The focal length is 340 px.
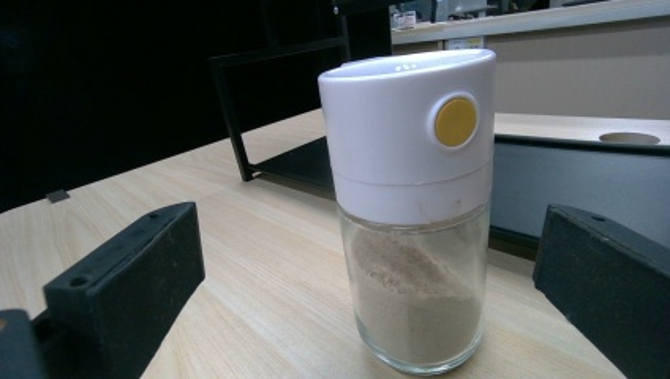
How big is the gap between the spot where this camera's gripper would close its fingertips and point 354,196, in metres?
0.005

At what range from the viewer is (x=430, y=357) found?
14.1 centimetres

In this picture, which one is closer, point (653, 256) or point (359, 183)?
point (653, 256)

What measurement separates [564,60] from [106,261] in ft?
5.694

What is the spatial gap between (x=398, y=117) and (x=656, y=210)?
24.7 cm

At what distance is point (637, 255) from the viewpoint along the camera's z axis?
0.066 metres

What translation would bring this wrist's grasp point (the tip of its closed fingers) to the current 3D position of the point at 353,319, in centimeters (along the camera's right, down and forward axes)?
(0.2, 6.8, 8.4)

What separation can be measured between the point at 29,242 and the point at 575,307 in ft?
1.466

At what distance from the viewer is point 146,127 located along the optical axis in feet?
4.178

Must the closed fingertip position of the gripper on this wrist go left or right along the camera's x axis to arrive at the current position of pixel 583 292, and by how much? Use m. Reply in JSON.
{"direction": "right", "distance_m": 0.049}

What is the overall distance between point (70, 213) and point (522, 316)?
46.5cm

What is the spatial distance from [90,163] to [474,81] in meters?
1.410

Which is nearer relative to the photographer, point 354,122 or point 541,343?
point 354,122

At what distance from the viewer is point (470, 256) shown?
12.3cm

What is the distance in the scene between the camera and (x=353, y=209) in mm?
118

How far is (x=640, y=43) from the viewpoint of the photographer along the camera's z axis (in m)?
1.214

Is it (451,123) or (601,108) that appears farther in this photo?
(601,108)

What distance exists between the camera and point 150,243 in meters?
0.070

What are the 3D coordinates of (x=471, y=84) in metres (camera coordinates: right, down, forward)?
(0.037, -0.028, 0.093)

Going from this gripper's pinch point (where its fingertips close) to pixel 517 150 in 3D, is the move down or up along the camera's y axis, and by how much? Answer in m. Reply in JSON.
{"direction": "up", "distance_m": 0.048}

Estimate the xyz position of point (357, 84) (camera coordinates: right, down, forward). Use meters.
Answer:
(0.006, -0.029, 0.094)

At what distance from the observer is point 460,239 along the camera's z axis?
11.6 cm

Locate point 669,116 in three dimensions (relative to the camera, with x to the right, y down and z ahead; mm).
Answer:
(1208, -264, 1234)

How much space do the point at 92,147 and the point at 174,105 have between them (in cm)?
31.8

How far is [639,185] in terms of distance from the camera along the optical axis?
0.266 m

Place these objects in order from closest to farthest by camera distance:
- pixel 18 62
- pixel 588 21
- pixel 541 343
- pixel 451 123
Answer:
pixel 451 123, pixel 541 343, pixel 18 62, pixel 588 21

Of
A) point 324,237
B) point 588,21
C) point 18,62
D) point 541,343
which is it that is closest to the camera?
point 541,343
